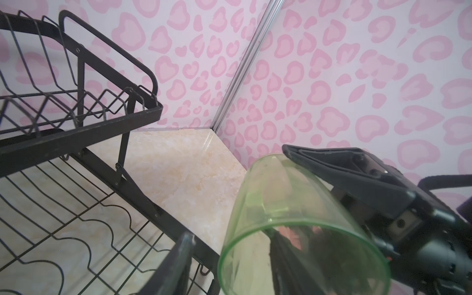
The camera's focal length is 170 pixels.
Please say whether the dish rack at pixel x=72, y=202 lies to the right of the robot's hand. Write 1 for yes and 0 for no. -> 0
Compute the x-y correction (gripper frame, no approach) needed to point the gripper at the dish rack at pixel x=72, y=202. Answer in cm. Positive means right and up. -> -28.0, -12.6
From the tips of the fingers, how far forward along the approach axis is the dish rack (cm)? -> 15.8
